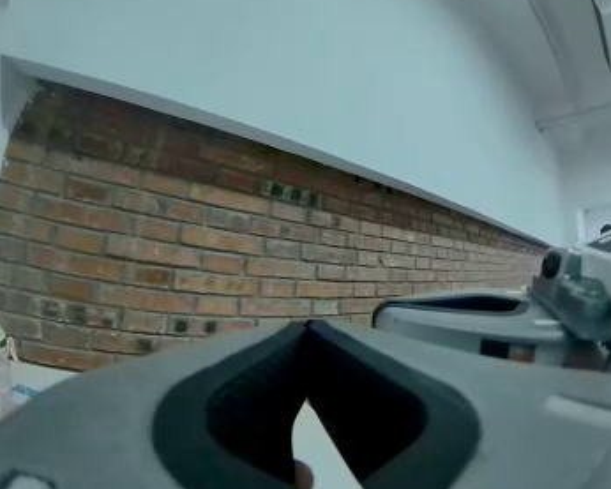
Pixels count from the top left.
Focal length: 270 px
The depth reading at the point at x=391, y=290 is 3.6 ft.
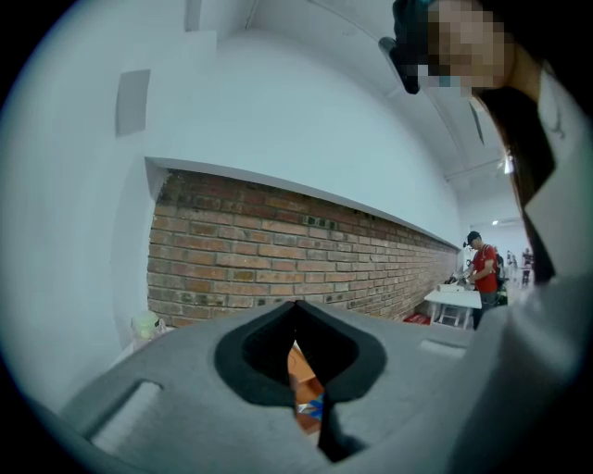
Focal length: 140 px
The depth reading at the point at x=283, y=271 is 2.1 ft.
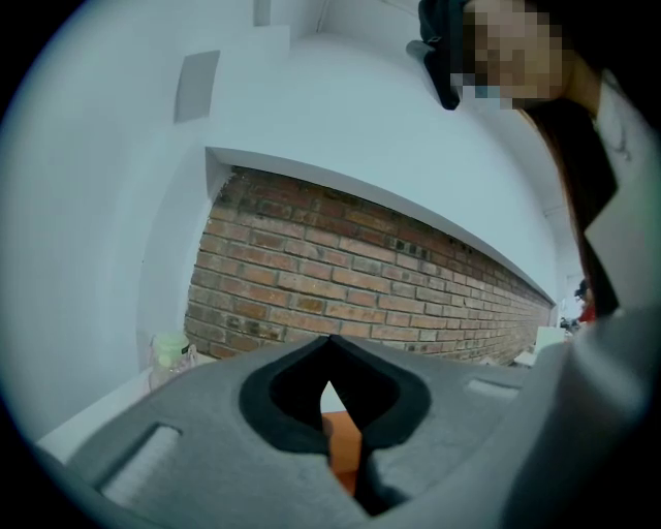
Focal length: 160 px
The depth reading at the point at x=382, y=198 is 1.6 ft.
